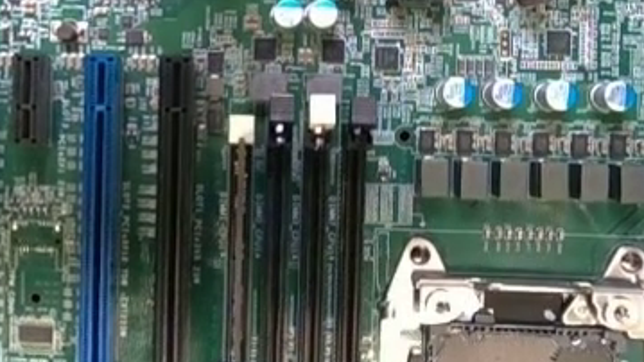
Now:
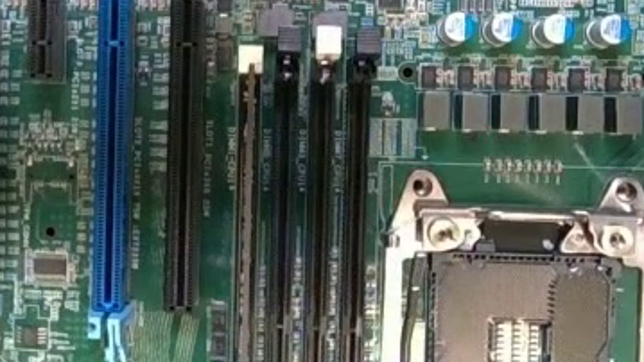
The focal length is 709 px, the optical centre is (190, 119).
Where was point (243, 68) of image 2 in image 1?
[233, 138]
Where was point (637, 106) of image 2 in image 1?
[643, 175]
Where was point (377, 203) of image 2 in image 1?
[373, 272]
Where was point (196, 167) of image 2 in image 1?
[186, 233]
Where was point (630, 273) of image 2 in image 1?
[635, 345]
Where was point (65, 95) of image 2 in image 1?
[51, 158]
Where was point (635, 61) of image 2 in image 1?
[641, 126]
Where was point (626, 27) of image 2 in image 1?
[632, 93]
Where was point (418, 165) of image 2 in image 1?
[416, 233]
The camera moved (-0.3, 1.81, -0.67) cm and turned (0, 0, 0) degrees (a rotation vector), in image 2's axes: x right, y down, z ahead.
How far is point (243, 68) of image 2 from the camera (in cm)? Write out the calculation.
Same point in image 1: (233, 138)
Lens distortion: small
Corrected for the turn = (233, 138) rotated by (0, 0, 0) degrees = (233, 138)
Disparity in y = 138 - 68 = 70 px
Pixels from centre = 138 - 119 = 19 px
Depth = (focal length * move down - pixels from centre * move ahead) / disparity = (709 * 1.81 - 19 * (-0.67)) / 70 = (1283.29 - (-12.73)) / 70 = 1296.02 / 70 = 18.5 cm
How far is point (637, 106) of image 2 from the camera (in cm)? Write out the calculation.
Same point in image 1: (643, 175)
Lens distortion: small
Corrected for the turn = (643, 175) rotated by (0, 0, 0) degrees = (643, 175)
Disparity in y = 175 - 106 = 69 px
Pixels from centre = 175 - 119 = 56 px
Depth = (focal length * move down - pixels from centre * move ahead) / disparity = (709 * 1.81 - 56 * (-0.67)) / 69 = (1283.29 - (-37.52)) / 69 = 1320.81 / 69 = 19.1 cm
